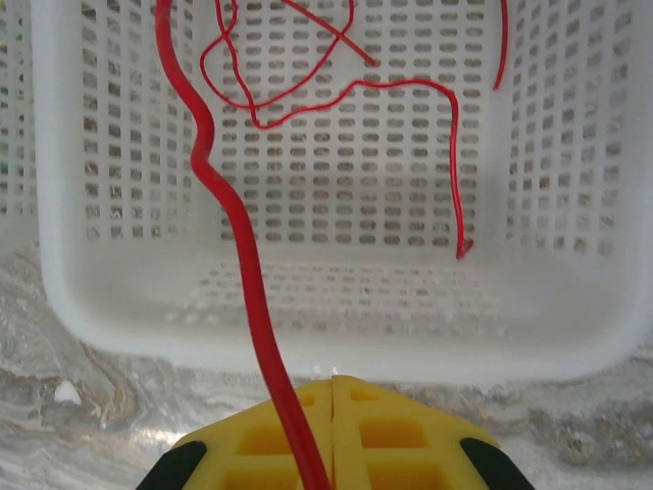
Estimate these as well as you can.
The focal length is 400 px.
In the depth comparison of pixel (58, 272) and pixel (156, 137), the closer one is pixel (58, 272).
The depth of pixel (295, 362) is 6.7 inches.
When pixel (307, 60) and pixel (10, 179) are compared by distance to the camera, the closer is pixel (10, 179).
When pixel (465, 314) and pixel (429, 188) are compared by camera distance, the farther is pixel (429, 188).
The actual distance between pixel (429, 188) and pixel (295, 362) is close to 5.7 inches.
